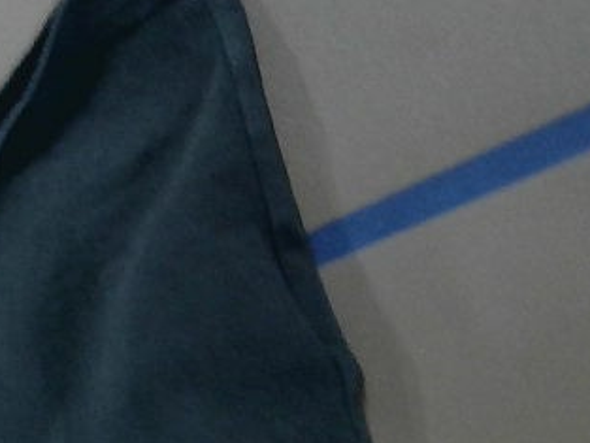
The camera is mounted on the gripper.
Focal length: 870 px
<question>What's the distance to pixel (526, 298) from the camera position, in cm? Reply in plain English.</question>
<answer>21.1 cm from the camera.</answer>
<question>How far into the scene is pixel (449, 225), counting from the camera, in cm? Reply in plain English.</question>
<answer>Pixel (449, 225) sits about 21.7 cm away.</answer>
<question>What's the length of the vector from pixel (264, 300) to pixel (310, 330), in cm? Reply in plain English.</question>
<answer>approx 1.4 cm</answer>
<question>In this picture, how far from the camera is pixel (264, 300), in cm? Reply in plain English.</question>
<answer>22.5 cm, roughly.</answer>
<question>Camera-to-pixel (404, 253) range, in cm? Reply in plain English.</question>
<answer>Depth: 22.1 cm.</answer>
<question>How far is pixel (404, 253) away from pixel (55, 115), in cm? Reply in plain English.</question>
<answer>Approximately 10.5 cm.</answer>
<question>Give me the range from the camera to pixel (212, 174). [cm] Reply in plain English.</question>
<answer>Around 23.1 cm.</answer>
